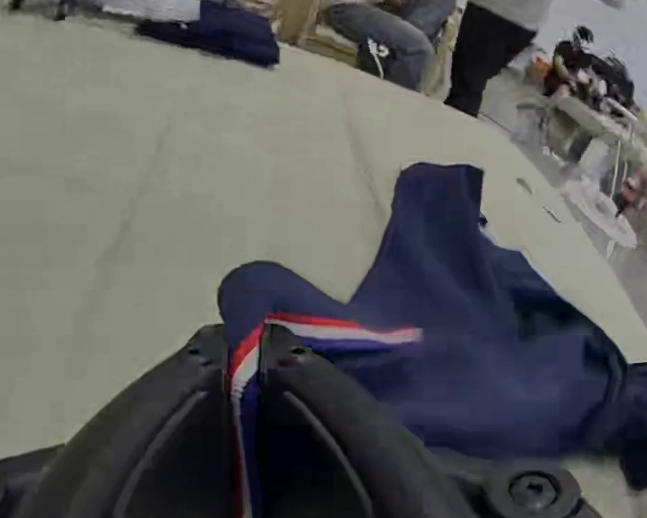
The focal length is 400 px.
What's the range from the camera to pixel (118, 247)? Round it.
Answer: 31 cm.
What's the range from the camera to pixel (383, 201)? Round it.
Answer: 54 cm.
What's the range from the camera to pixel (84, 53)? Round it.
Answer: 52 cm.
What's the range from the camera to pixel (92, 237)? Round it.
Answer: 31 cm.
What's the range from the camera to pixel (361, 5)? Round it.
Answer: 131 cm.
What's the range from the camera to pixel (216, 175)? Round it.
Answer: 44 cm.
